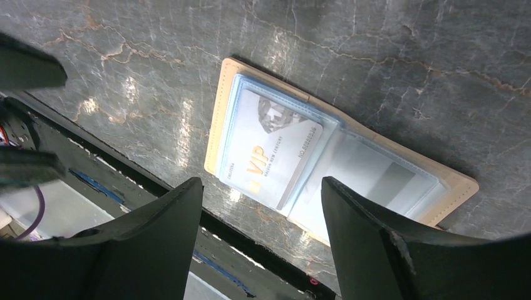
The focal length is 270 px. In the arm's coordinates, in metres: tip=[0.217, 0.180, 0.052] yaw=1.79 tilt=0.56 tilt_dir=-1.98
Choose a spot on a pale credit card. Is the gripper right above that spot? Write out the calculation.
Pale credit card: at (273, 139)
Where the gripper would land: (288, 149)
Offset right in the picture: about -0.010 m
Offset up in the picture: about 0.006 m
Picture right, in the arm's axes = (cos(yaw), sin(yaw)) = (cos(1.79), sin(1.79)) = (-0.217, 0.976)
Picture up, in the arm's axes = (-sin(yaw), cos(yaw)) = (-0.976, -0.217)
Move = offset right * picture right + offset up * picture up = -0.010 * (-0.217, 0.976) + 0.006 * (-0.976, -0.217) = (-0.004, -0.011) m
New position = tip + move = (0.217, 0.180) + (-0.004, -0.011) = (0.213, 0.169) m
Distance to move = sqrt((-0.004)^2 + (-0.011)^2) = 0.012 m
Lined up (within 0.02 m)? 0.012 < 0.02, so yes
